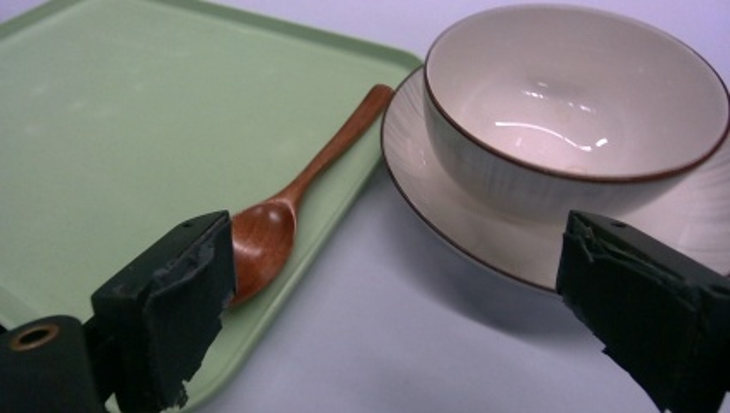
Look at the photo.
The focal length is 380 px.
Prompt: Under 10cm from the camera, the spot at (491, 327)?
Response: No

Prompt: How long would a straight line from the bowl at (572, 104) to the spot at (358, 23) be in centimetres? Tell me briefly.
Response: 20.9cm or so.

Prompt: 10cm — is the spoon closer than that to the camera?
Response: No

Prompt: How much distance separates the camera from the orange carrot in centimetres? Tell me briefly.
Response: I don't see any orange carrot in this image.

Prompt: Between the spot at (336, 90) and the spot at (610, 209), what's the distance in centimetres? Tell me briefly.
Response: About 19.1cm apart.

